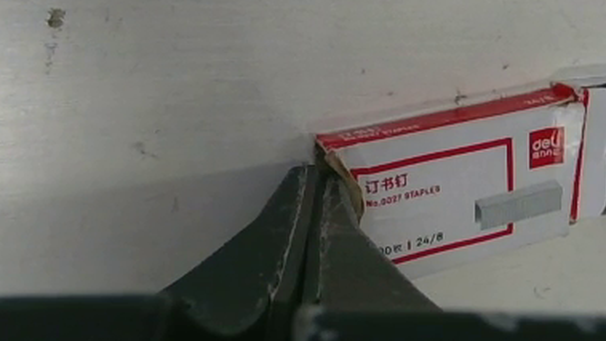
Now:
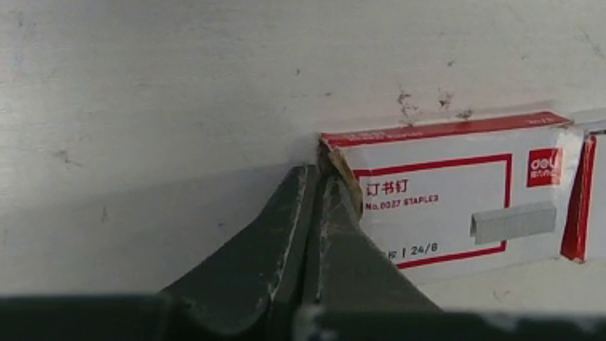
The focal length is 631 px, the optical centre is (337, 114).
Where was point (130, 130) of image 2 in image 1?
[203, 123]
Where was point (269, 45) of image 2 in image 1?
[337, 45]
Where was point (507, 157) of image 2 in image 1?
moved
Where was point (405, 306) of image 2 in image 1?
on the gripper
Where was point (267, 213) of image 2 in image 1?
on the gripper
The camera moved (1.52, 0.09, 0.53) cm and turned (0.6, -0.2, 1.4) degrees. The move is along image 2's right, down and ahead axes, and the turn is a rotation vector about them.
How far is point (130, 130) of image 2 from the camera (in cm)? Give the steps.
Match in image 1: (203, 123)
Lens distortion: small
With the camera's turn undone = (203, 123) rotated by (-0.6, 0.2, -1.4) degrees = (206, 133)
Disparity in x = 206 - 130 = 76 px
Pixels from centre = 206 - 337 = -131 px
Depth = (focal length × move right - pixels from centre × move ahead) / disparity = (631 × 1.52 - (-131) × 0.53) / 76 = (959.12 - (-69.43)) / 76 = 1028.55 / 76 = 13.5 cm
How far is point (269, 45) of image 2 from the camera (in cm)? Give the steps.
Match in image 1: (337, 45)
Lens distortion: small
With the camera's turn undone = (337, 45) rotated by (-0.6, 0.2, -1.4) degrees = (338, 52)
Disparity in x = 338 - 269 = 69 px
Pixels from centre = 338 - 337 = 1 px
Depth = (focal length × move right - pixels from centre × move ahead) / disparity = (631 × 1.52 - 1 × 0.53) / 69 = (959.12 - 0.53) / 69 = 958.59 / 69 = 13.9 cm
